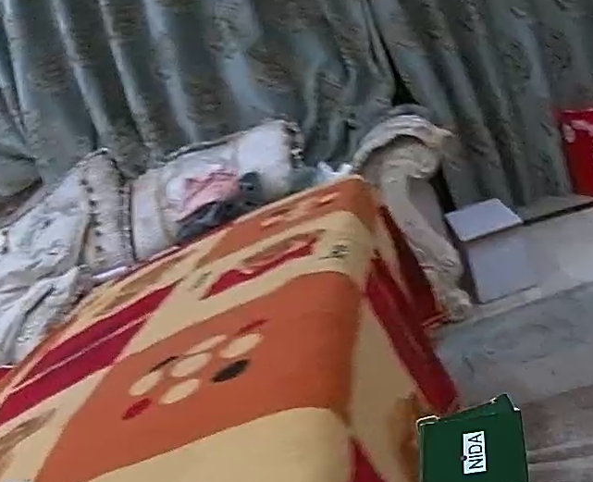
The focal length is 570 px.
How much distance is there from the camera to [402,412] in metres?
0.50

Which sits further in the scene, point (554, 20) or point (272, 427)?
point (554, 20)

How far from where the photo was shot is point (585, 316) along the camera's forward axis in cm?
120.4

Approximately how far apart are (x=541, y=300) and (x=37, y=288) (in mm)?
1614

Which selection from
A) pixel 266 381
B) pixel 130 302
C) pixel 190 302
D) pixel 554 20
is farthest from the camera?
pixel 554 20

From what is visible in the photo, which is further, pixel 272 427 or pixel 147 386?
pixel 147 386

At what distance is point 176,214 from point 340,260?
1.24 metres

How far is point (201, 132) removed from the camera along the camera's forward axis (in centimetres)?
201.4

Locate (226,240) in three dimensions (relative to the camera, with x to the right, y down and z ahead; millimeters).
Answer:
(-129, -5, 1049)

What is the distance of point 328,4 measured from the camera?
198.4 cm

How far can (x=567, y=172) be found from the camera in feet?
6.67

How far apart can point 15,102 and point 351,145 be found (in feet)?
4.77

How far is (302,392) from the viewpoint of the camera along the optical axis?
39.2cm

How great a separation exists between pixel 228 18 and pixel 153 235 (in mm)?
802

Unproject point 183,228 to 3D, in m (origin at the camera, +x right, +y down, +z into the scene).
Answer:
(-0.316, -0.047, 1.582)

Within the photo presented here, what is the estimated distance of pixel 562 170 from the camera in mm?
2036

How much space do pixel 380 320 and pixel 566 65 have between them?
72.23 inches

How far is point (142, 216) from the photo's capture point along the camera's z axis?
76.29 inches

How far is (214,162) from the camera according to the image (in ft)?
5.98

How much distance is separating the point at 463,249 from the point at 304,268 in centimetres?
92.2

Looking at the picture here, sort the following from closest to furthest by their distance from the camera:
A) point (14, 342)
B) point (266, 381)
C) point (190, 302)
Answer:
point (266, 381) → point (190, 302) → point (14, 342)

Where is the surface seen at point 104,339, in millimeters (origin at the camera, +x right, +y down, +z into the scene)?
(-293, 129, 820)

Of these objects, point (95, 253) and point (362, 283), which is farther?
point (95, 253)
